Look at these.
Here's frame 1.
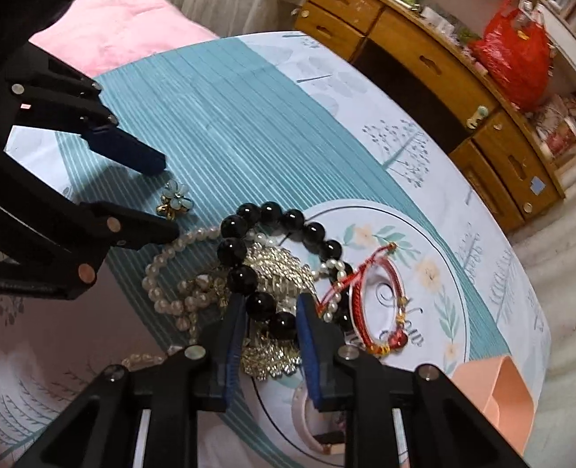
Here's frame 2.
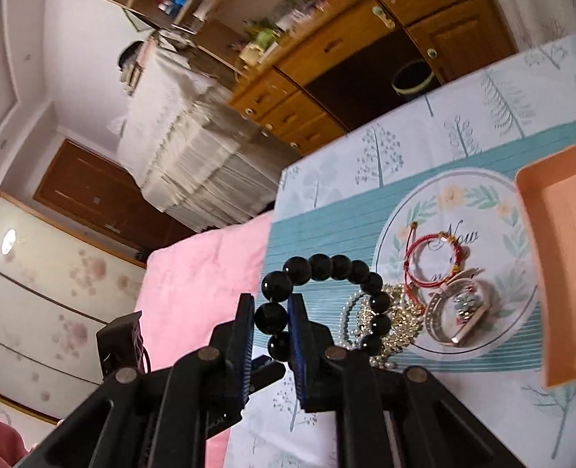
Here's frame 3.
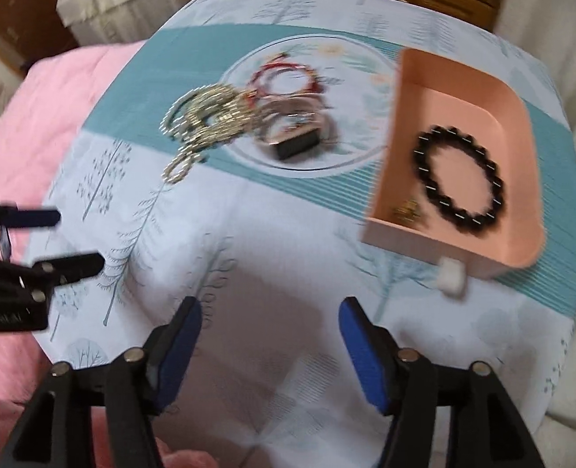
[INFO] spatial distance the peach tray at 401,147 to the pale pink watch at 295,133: 8.8 centimeters.
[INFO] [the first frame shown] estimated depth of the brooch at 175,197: 15.4 centimeters.
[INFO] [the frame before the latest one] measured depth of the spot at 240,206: 182.4 centimeters.
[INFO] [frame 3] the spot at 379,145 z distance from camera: 20.9 centimeters.
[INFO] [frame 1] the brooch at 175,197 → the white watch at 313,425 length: 16.1 centimeters.
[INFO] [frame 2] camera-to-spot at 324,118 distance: 112.0 centimeters.
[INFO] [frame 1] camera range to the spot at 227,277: 13.9 centimeters.
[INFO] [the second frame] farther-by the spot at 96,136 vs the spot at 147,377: 238.4 centimeters.
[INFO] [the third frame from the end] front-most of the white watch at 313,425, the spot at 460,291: The white watch at 313,425.
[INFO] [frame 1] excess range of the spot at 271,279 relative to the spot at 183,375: 9.0 centimeters.
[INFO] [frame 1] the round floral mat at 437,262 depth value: 21.3 centimeters.
